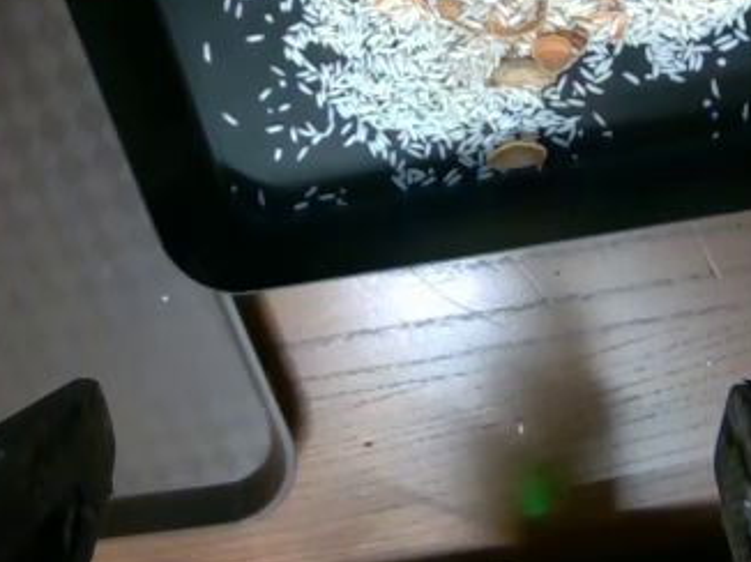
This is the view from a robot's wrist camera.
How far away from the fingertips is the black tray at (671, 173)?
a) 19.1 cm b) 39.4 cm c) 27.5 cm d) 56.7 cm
a
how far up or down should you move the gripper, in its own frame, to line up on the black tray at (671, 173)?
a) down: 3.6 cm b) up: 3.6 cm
a
